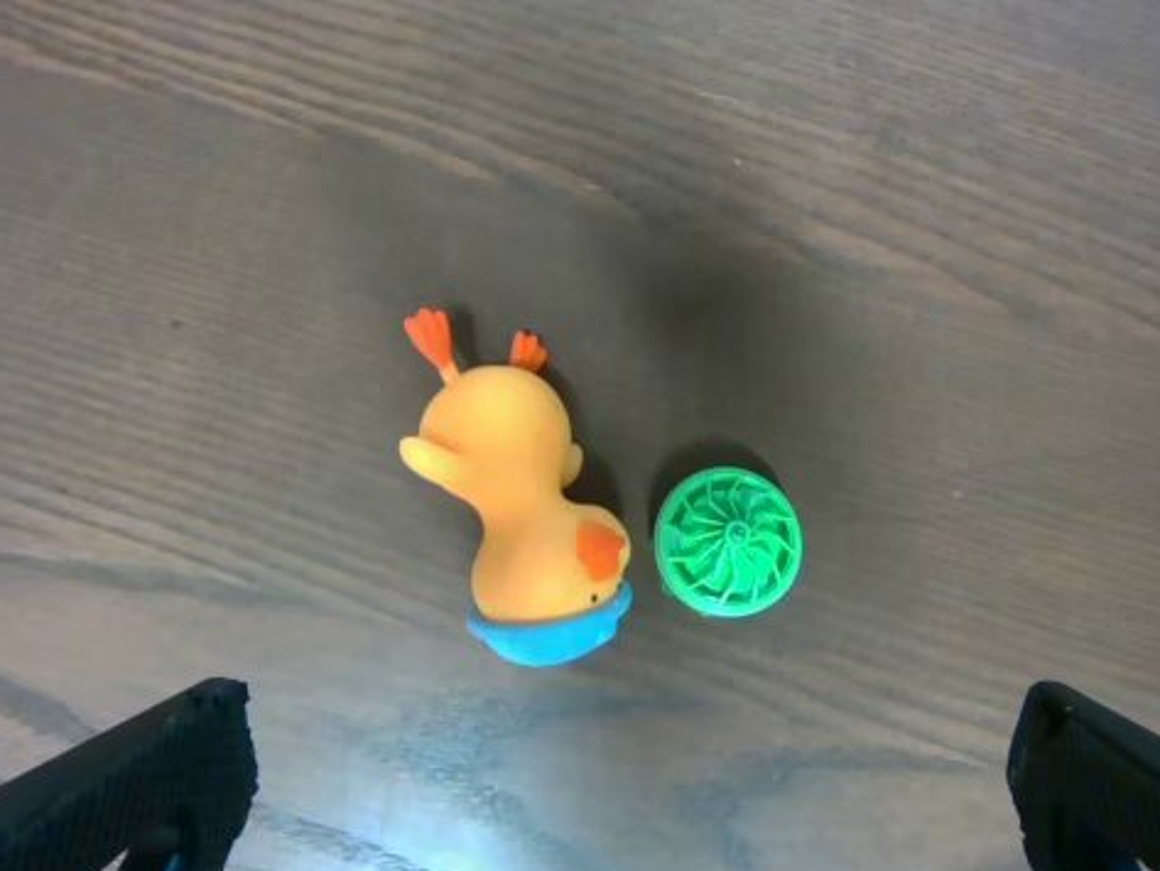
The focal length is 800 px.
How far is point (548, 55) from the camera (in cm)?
34.9
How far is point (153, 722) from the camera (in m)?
0.079
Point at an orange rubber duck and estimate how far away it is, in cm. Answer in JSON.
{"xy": [494, 450], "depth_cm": 25.6}
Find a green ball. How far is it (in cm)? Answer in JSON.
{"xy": [727, 528], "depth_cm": 27.0}
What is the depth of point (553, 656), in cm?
24.8
